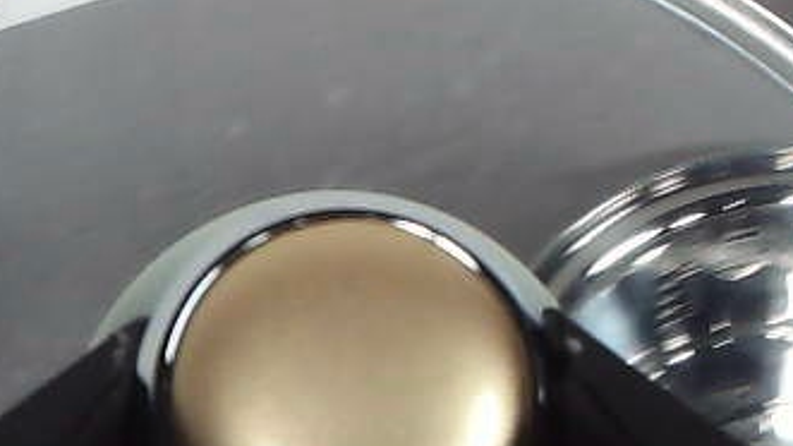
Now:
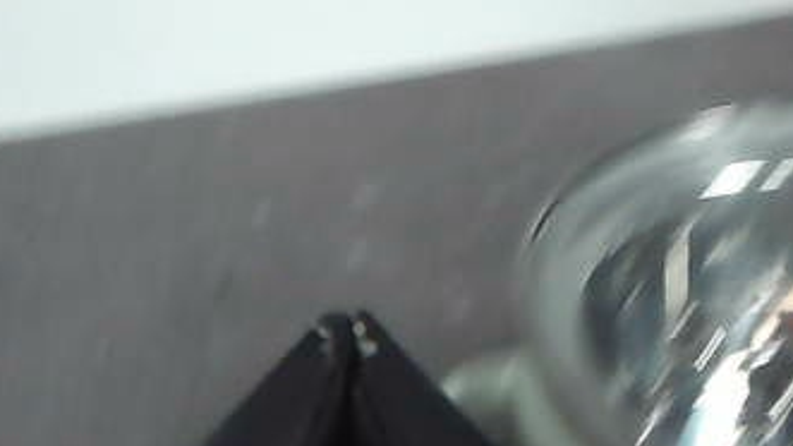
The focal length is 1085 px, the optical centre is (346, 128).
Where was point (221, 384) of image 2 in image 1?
hidden
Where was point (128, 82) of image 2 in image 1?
out of view
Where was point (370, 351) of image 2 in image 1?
on the gripper
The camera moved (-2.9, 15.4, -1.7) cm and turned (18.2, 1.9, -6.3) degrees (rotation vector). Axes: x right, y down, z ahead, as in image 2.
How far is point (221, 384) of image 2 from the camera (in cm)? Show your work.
In image 1: hidden, so can't triangulate
Depth ≈ 53.1 cm
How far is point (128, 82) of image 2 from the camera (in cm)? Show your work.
In image 1: out of view, so can't triangulate
Depth ≈ 83.2 cm
